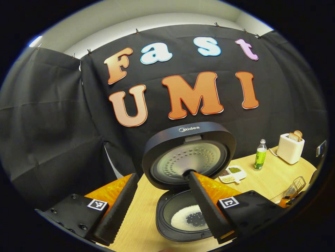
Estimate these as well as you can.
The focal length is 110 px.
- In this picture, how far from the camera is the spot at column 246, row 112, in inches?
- around 24.7 inches
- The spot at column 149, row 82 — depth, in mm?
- around 706 millimeters
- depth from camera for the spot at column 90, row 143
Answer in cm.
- around 74.0 centimeters
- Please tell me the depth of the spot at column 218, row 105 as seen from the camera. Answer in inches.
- around 25.8 inches
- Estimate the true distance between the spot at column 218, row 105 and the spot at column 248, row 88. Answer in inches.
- around 11.5 inches
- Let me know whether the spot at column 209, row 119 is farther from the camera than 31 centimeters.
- yes
